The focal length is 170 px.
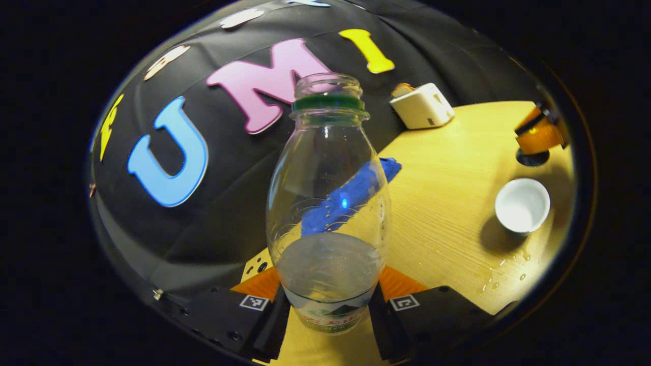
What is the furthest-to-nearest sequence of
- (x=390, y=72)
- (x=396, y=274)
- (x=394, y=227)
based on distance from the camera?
(x=390, y=72)
(x=394, y=227)
(x=396, y=274)

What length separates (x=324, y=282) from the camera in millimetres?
70

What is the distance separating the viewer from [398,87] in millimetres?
503

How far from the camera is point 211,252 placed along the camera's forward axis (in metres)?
0.41

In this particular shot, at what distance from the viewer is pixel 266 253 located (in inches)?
17.96

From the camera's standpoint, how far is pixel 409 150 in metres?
0.47

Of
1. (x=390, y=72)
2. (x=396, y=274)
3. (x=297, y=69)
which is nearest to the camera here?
(x=396, y=274)

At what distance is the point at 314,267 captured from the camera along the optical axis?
0.07 m

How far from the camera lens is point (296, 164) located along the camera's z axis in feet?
0.23

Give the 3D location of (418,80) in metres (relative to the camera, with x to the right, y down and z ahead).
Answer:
(0.460, -0.590, 0.542)

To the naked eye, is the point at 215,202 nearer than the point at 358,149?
No

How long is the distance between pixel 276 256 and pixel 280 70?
1.721ft

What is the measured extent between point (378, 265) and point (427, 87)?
0.63 m

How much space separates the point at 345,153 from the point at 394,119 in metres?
0.62

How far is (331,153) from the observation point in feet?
0.23

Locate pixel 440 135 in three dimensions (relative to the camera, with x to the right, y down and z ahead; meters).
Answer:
(0.371, -0.184, 0.407)

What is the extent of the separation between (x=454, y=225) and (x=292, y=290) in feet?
0.75

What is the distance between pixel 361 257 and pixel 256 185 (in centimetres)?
42.1

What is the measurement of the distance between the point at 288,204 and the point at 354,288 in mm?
64

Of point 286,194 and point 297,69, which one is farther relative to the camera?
point 297,69

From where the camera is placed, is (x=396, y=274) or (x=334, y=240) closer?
(x=334, y=240)

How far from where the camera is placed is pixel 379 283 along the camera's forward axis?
0.09 meters

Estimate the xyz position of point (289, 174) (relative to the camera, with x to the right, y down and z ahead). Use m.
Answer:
(-0.017, -0.006, 0.073)
